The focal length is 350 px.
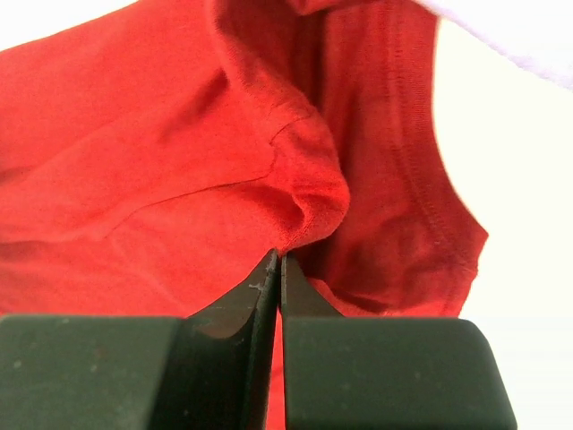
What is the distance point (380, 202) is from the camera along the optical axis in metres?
0.191

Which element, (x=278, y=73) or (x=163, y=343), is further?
(x=278, y=73)

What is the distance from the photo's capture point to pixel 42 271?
0.296 meters

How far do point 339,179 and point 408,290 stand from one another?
0.081 metres

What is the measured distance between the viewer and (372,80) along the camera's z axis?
17.6 centimetres

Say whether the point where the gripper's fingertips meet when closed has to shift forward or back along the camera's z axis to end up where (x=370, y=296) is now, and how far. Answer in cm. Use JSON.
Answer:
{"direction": "forward", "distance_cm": 5.2}

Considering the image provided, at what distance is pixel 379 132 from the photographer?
183 millimetres

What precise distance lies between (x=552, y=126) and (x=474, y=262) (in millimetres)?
78

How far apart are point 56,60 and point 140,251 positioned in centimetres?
13.8

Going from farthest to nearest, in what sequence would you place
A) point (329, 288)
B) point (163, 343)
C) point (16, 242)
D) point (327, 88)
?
1. point (16, 242)
2. point (329, 288)
3. point (327, 88)
4. point (163, 343)

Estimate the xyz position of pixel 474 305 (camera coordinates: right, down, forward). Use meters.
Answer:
(0.106, 0.055, 0.204)

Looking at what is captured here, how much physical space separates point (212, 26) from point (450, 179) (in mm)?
140

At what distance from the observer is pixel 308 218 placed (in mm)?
155

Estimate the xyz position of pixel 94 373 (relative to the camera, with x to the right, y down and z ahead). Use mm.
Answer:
(-18, 14, 31)

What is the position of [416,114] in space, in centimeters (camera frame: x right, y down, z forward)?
(6.2, -5.0, 17.9)

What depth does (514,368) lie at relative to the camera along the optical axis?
8.09 inches

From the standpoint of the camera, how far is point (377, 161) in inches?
7.36

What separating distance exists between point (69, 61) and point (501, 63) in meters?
0.255

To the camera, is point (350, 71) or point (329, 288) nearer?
point (350, 71)

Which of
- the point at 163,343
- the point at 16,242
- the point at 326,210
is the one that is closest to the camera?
the point at 163,343

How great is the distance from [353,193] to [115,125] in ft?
0.512

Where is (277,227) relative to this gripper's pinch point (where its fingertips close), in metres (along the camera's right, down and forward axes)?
(-0.003, -0.011, 0.036)

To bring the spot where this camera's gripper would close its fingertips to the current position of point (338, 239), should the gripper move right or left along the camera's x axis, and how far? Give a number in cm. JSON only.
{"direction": "right", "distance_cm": 3.1}

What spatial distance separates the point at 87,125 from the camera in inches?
9.10

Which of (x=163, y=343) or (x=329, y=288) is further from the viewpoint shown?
(x=329, y=288)

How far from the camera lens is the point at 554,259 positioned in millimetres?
186

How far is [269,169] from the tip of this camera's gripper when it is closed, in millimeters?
64
